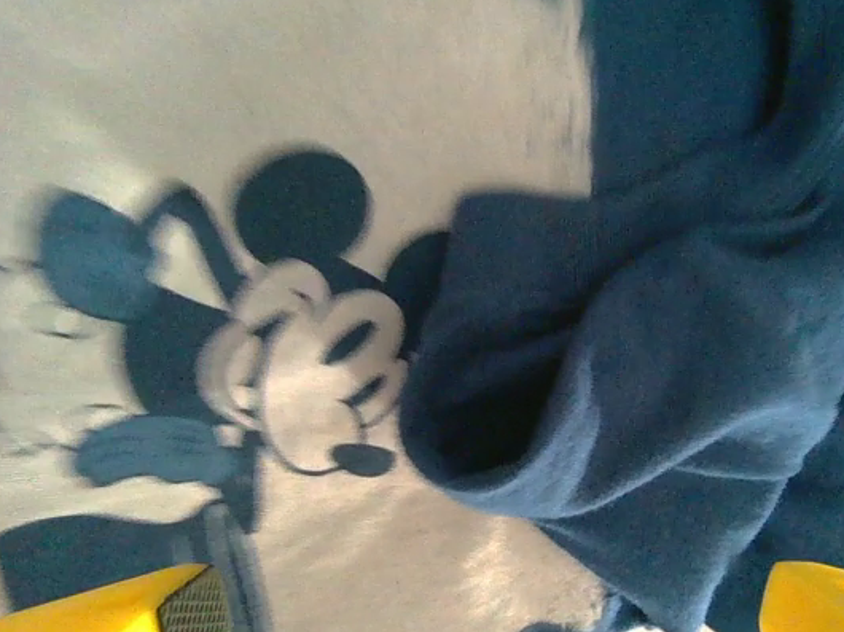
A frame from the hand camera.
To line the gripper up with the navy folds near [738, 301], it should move 6 centimetres right and 2 centimetres up.
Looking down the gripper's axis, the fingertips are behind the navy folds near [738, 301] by 7 centimetres.
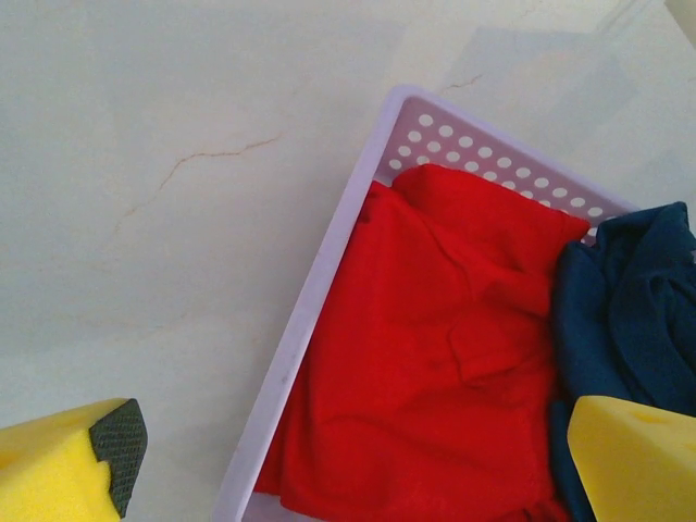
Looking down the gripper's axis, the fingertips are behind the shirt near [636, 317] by 14 centimetres.
